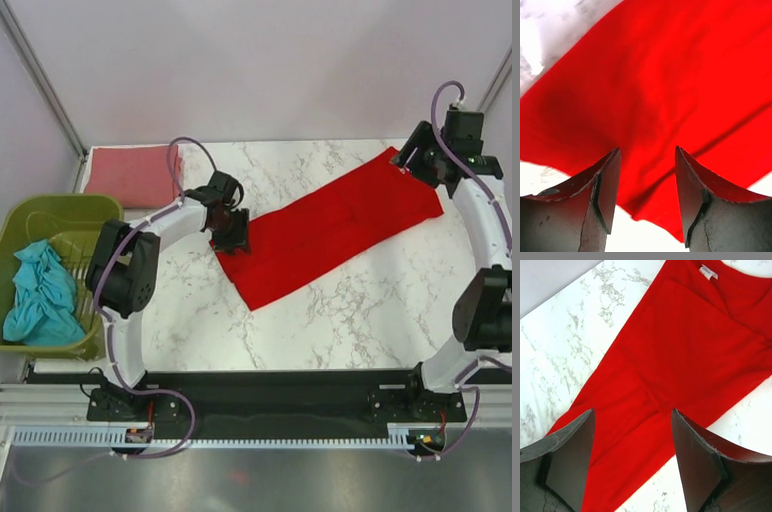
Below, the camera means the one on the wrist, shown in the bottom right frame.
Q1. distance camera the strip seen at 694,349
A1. roughly 344 mm

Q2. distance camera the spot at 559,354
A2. roughly 471 mm

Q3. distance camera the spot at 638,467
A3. roughly 384 mm

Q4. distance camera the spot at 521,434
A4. roughly 536 mm

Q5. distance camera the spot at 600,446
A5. roughly 424 mm

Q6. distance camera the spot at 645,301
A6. roughly 373 mm

